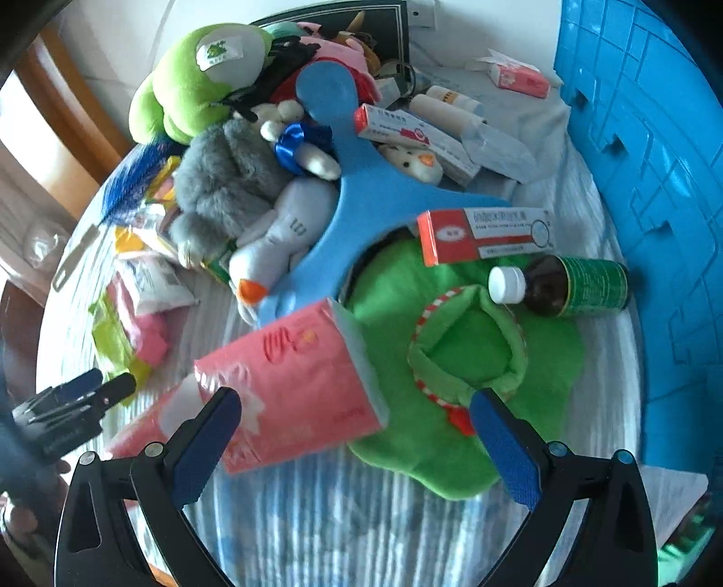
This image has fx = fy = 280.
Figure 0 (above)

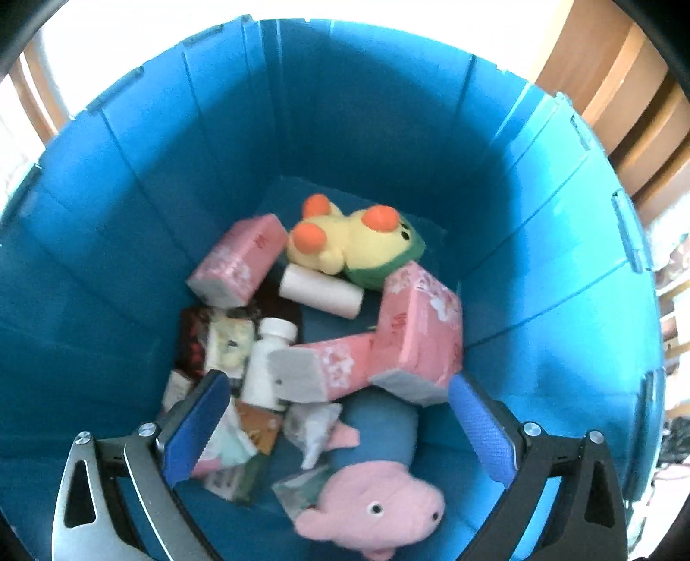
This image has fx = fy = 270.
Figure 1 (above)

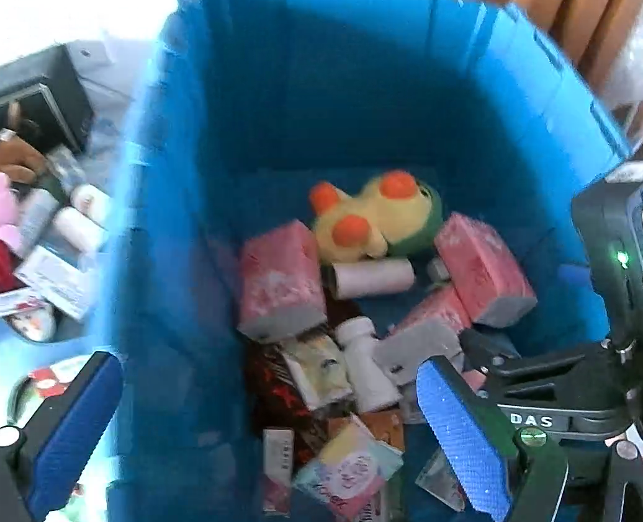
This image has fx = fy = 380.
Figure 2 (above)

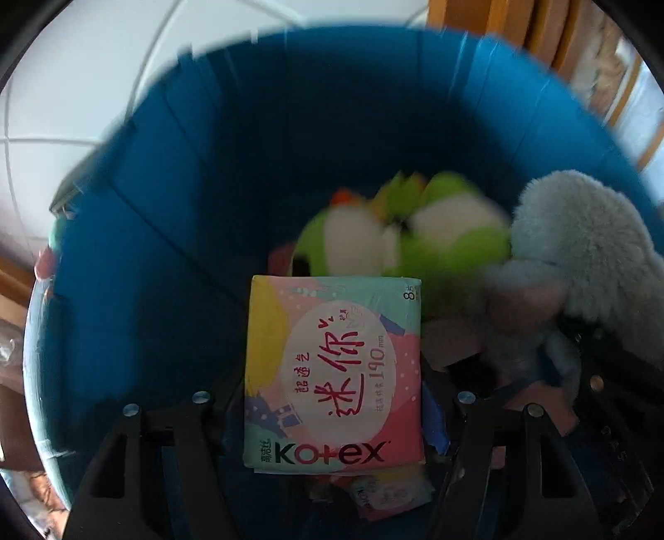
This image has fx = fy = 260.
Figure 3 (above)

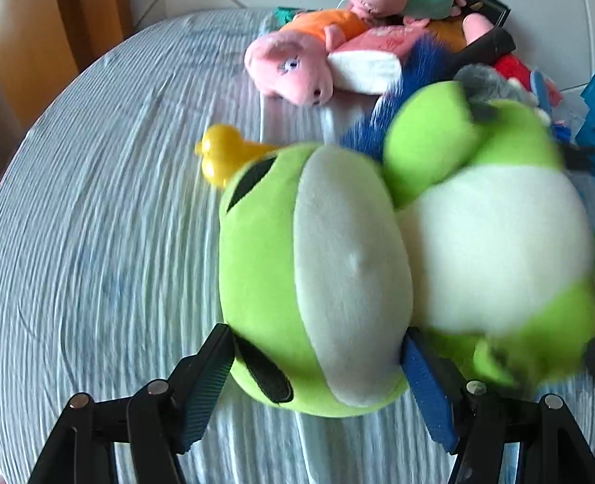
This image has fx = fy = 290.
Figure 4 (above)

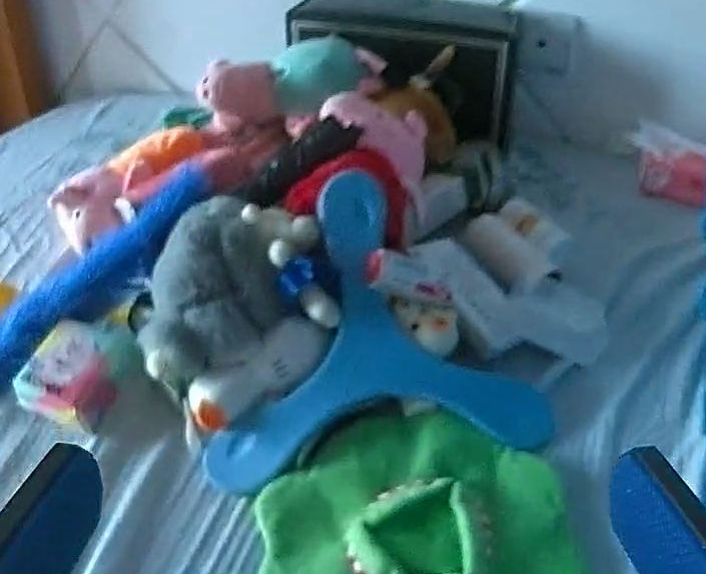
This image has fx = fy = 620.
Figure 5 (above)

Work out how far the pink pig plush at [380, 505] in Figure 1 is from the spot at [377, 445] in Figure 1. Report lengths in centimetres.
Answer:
6.6
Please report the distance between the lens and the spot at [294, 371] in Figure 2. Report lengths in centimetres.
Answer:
37.0
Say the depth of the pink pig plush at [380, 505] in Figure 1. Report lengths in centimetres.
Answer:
14.8
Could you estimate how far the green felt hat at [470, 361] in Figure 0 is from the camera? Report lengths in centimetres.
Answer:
18.3
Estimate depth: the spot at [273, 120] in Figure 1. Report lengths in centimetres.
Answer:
30.9
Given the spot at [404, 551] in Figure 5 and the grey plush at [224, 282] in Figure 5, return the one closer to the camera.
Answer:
spot at [404, 551] in Figure 5
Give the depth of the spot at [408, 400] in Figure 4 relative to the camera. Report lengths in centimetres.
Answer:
18.4
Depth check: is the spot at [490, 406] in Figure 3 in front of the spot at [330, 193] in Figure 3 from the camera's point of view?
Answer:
yes
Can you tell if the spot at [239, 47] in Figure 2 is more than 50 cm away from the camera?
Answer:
no
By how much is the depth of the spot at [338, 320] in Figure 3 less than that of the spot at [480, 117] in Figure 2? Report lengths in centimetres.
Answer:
31.6
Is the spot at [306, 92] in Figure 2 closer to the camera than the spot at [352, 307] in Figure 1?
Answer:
no
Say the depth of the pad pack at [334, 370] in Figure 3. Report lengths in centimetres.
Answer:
8.8
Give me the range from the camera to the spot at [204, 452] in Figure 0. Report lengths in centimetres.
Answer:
7.4
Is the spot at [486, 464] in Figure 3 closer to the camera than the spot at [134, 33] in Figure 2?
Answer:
yes
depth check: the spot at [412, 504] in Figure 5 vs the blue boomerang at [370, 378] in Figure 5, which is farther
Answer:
blue boomerang at [370, 378] in Figure 5
